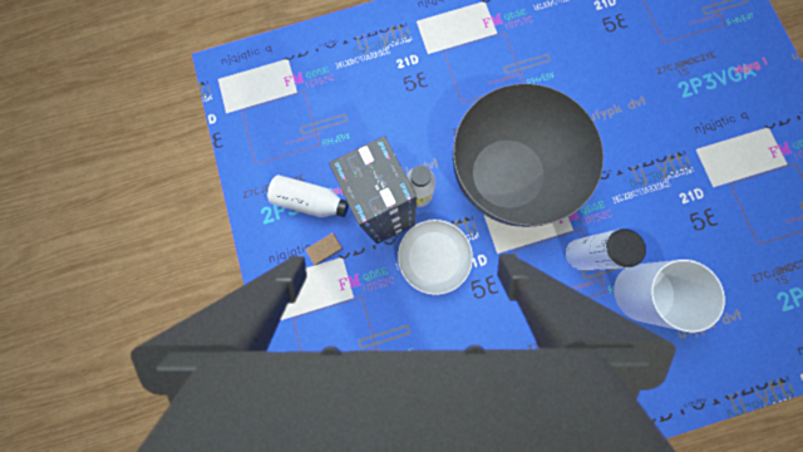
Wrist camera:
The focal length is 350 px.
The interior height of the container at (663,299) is 90mm.
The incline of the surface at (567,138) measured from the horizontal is 66 degrees.
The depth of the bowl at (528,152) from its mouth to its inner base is 105mm.
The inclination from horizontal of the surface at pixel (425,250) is 0 degrees.
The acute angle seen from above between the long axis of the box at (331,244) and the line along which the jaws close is 31 degrees.
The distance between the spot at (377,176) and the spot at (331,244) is 232mm.
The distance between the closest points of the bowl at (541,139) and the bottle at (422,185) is 31mm.
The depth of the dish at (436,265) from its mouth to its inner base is 24mm.
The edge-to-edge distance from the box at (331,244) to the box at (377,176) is 56mm.
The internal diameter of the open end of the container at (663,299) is 97mm.
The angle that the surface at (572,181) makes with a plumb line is 26 degrees.
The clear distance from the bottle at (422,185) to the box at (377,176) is 9mm.
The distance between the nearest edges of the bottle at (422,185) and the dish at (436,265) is 31mm.
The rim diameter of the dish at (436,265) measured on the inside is 119mm.
